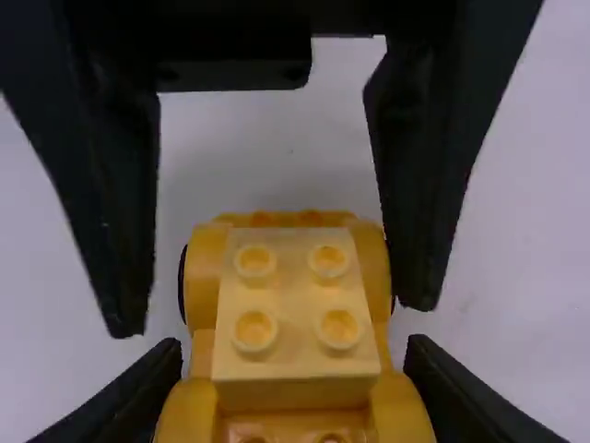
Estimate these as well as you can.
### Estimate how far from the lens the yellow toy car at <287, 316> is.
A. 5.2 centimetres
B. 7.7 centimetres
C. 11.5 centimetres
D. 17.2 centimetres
B. 7.7 centimetres

